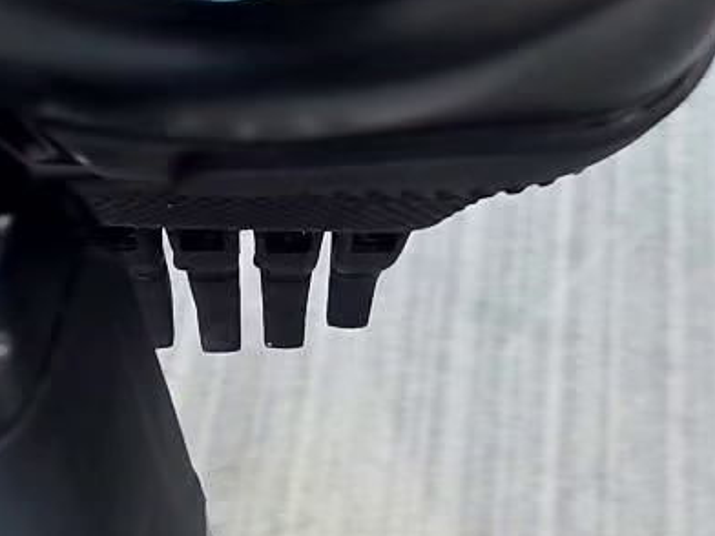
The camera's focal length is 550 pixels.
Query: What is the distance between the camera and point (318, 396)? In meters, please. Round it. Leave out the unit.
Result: 0.69
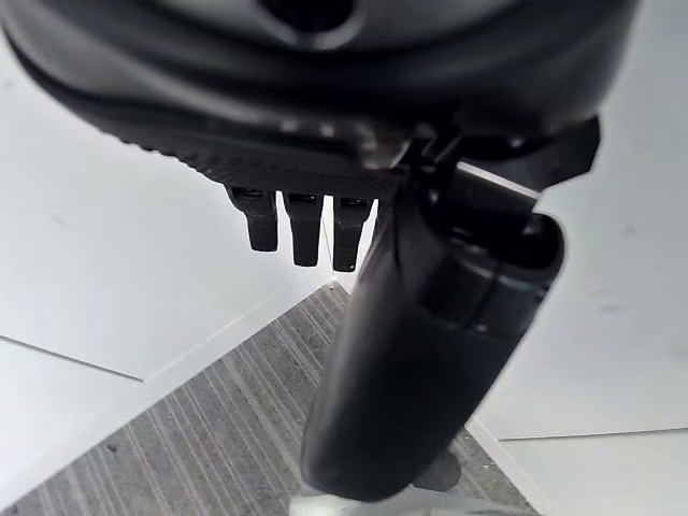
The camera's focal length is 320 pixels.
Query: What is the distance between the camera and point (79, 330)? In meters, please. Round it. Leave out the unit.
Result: 0.44
